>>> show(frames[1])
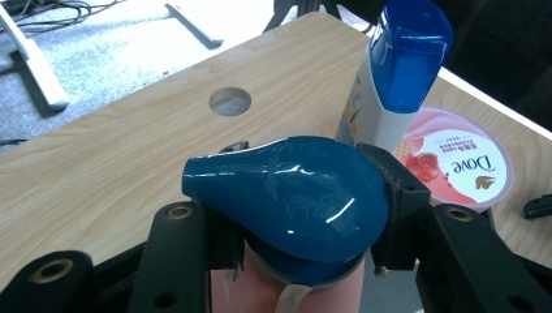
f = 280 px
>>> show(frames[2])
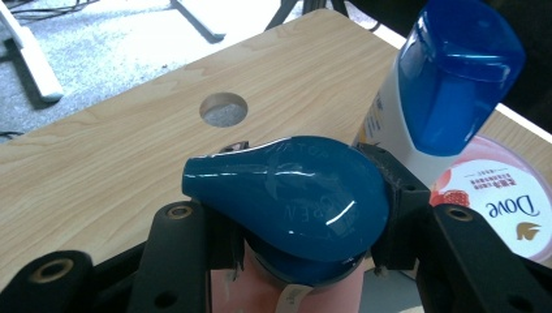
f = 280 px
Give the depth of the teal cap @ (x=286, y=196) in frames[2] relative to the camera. The teal cap @ (x=286, y=196) in frames[2] sits about 7.2 cm away.
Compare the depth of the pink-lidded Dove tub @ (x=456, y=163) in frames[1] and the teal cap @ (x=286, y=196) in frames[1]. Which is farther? The pink-lidded Dove tub, by depth.
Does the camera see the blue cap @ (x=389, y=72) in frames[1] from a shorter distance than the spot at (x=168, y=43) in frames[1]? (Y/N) Y
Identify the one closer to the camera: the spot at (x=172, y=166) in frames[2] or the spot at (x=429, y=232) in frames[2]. The spot at (x=429, y=232) in frames[2].
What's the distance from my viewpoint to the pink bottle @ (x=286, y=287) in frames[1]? The pink bottle @ (x=286, y=287) in frames[1] sits about 8.6 cm away.
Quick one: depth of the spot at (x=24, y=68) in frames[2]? Close to 117.1 cm.
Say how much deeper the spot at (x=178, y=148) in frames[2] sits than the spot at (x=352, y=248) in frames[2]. by 19.3 cm
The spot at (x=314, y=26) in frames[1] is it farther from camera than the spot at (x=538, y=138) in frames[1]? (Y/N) Y
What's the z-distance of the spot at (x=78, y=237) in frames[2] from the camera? Depth: 21.3 cm.
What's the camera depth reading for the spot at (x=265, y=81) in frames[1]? Around 35.9 cm.
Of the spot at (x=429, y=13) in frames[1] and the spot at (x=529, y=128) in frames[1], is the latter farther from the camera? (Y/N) Y
